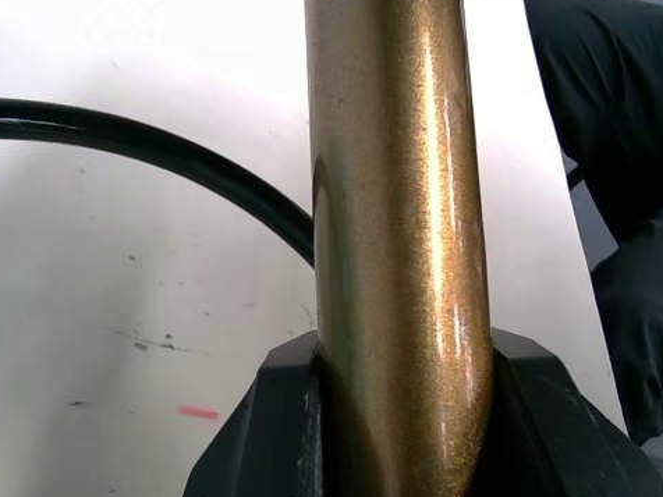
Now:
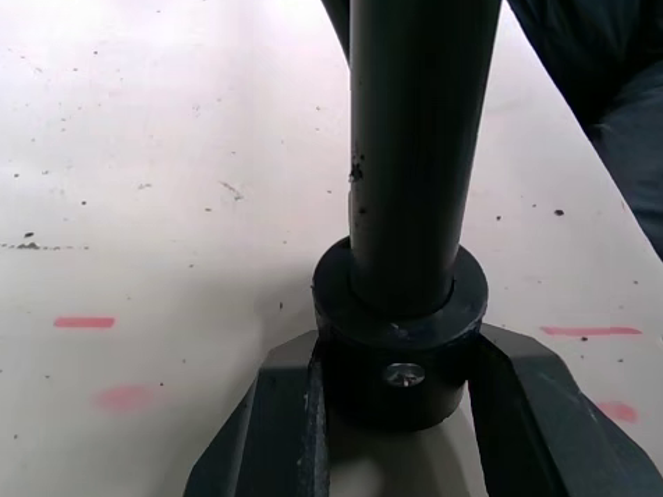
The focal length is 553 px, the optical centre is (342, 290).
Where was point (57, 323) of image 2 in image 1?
[180, 410]
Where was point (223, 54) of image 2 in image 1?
hidden
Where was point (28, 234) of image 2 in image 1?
[167, 335]
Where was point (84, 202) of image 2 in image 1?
[206, 313]
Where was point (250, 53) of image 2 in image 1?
hidden
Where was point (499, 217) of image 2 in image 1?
hidden
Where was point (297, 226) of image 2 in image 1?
hidden
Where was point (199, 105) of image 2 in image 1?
hidden
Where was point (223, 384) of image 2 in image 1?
hidden
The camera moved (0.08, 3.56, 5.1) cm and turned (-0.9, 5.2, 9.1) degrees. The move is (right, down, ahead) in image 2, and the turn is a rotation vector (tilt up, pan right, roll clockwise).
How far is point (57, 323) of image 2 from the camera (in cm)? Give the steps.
Same point in image 1: (180, 410)
Lens distortion: small
Corrected for the turn = (180, 410) rotated by (0.9, -5.2, -9.1) degrees = (146, 433)
Parallax in y = 433 - 323 = 110 px
Pixels from centre = 433 - 290 = 143 px
Depth = (focal length × move down - pixels from centre × move ahead) / parallax = (553 × 3.56 - 143 × 5.1) / 110 = (1968.68 - 729.3) / 110 = 1239.38 / 110 = 11.3 cm
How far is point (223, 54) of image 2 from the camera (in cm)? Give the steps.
Same point in image 1: hidden, so can't triangulate
Estimated depth ≈ 18.5 cm
